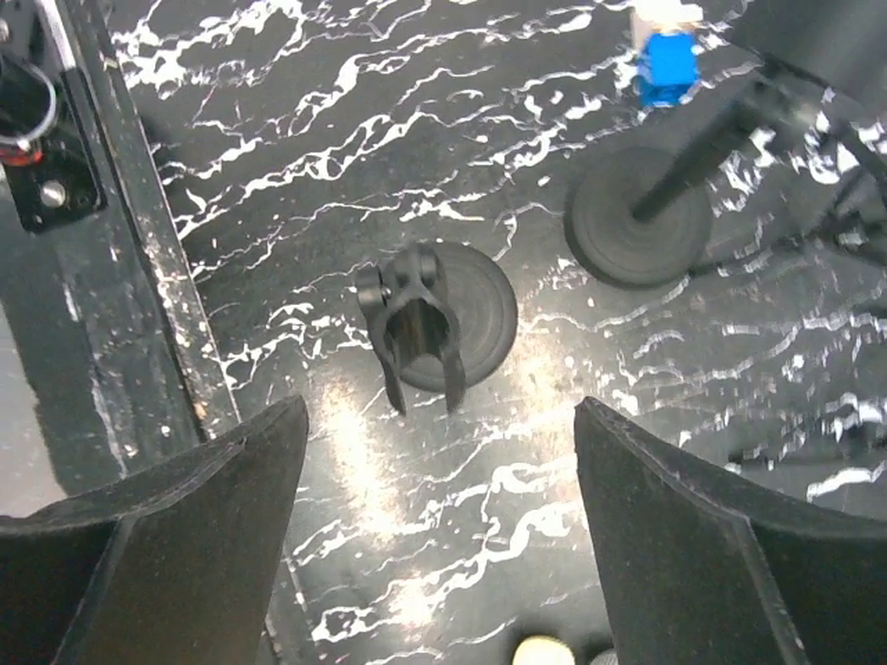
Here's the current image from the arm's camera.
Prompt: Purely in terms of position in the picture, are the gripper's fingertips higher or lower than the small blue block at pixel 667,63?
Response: lower

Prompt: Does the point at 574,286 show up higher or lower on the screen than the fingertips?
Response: higher

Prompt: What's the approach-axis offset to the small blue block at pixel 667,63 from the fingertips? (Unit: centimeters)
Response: ~33.0 centimeters

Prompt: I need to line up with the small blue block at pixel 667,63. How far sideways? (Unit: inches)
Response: 6.5 inches right

